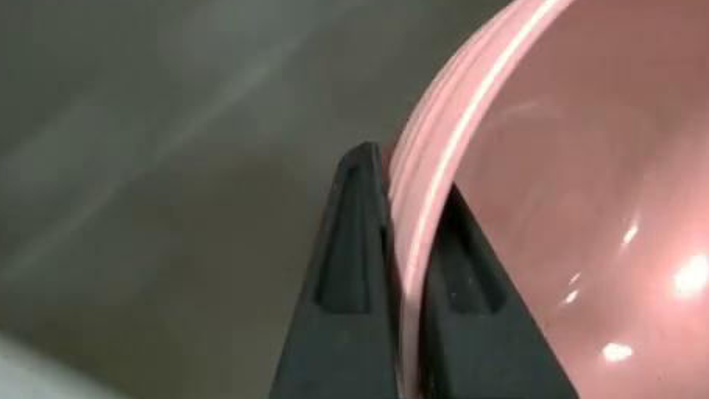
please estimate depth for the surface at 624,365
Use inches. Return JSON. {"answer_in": 6.3}
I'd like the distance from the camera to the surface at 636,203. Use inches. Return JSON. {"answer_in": 6.3}
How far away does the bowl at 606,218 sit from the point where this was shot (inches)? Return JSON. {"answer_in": 6.4}
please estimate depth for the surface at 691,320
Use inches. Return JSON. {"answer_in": 6.3}
